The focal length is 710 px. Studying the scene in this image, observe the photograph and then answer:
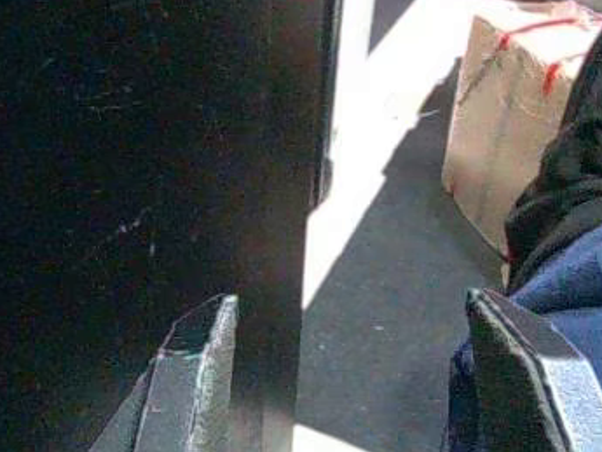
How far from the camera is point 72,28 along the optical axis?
0.676 feet

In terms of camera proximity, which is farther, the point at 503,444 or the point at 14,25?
the point at 14,25

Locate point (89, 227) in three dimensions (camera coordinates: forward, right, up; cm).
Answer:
(24.4, -7.4, -0.1)

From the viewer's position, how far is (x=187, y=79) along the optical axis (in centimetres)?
28.0

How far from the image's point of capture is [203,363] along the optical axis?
0.088 metres

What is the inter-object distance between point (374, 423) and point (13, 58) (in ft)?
2.783

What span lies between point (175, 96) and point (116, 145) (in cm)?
3.9

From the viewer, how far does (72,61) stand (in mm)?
210

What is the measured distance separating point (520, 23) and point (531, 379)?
1.136 meters

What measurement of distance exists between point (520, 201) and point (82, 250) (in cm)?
22.2

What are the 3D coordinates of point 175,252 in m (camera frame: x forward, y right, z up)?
(0.311, -0.056, -0.012)

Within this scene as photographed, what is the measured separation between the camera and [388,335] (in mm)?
1083

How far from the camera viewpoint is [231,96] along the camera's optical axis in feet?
1.058

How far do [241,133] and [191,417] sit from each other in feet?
0.904

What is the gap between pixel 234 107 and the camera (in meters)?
0.330

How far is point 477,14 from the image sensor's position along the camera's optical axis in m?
1.174

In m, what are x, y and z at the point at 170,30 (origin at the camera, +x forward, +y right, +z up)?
(0.258, -0.048, 0.072)

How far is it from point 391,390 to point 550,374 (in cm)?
95.1

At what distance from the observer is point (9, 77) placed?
0.187 meters
